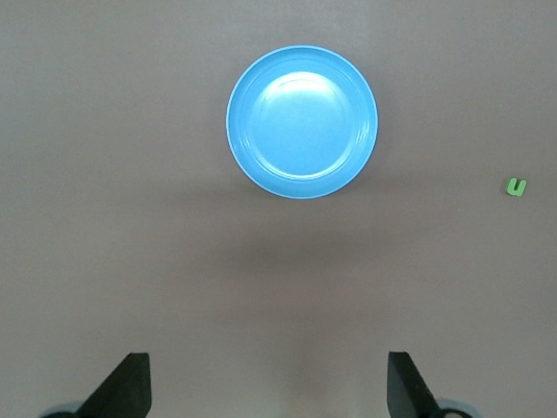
From the lens, pixel [108, 16] is about 519 mm away.
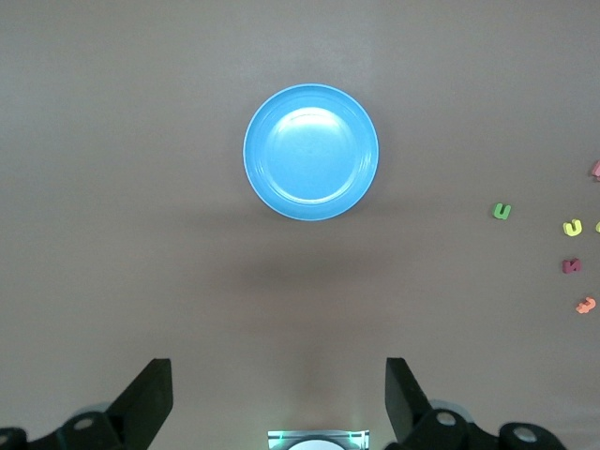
From the lens, pixel [394, 410] is about 132 mm away.
